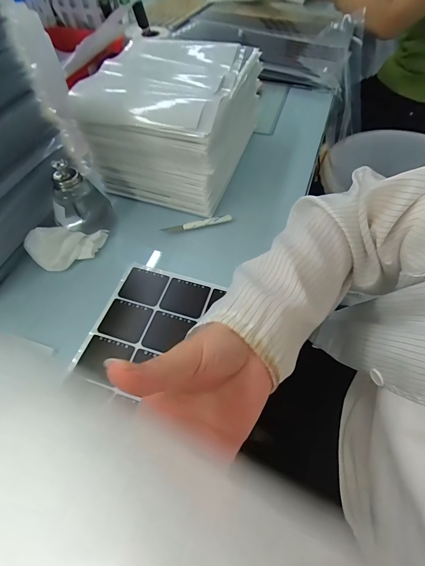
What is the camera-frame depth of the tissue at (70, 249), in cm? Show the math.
Edge pixels: (23, 243), (105, 242)
Real size across the line of sight ≈ 11.6 cm
Size in the image = √((105 − 23)² + (243 − 242)²) = 82 px
Focal length ≈ 290 px
Depth = focal length × real size ÷ size in the image = 290 × 11.6 ÷ 82 = 41.0 cm
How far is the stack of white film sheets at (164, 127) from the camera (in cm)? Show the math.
Edge pixels: (69, 101), (259, 101)
Real size across the line of sight ≈ 31.7 cm
Size in the image = 259 − 69 = 190 px
Depth = focal length × real size ÷ size in the image = 290 × 31.7 ÷ 190 = 48.4 cm
